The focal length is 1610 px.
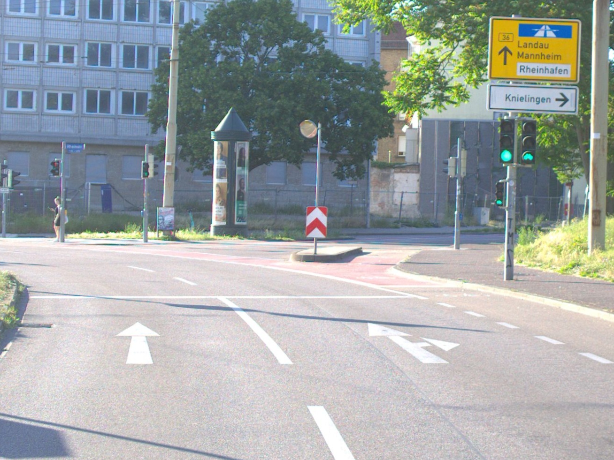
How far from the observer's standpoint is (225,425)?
11.0 meters

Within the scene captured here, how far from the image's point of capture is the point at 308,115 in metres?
76.6

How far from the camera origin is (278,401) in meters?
12.3

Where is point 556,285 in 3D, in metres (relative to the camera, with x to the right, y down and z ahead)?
(4.34, 0.95, 27.96)

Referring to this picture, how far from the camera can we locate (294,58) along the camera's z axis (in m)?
79.9

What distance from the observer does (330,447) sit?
10079 millimetres

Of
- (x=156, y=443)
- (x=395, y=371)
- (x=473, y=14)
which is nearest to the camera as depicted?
(x=156, y=443)

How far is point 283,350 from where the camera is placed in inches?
639

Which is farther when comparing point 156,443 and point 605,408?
point 605,408

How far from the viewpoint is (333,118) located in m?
78.4

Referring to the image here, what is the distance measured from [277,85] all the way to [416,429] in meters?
68.2

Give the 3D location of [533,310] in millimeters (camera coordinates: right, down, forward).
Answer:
(3181, 1123, 22609)

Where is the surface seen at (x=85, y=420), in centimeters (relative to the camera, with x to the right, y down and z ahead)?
(-154, 131, 1118)

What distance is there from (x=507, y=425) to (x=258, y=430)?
1759mm

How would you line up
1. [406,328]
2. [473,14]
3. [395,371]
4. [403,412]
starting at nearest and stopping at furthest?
[403,412] < [395,371] < [406,328] < [473,14]

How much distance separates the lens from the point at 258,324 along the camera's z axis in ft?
64.4

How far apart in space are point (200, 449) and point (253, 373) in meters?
4.39

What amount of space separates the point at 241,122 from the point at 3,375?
52829mm

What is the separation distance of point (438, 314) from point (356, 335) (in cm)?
357

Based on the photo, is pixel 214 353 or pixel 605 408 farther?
pixel 214 353

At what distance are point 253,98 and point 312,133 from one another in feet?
11.8

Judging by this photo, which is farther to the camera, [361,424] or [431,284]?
[431,284]

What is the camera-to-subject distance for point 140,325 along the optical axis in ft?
63.0
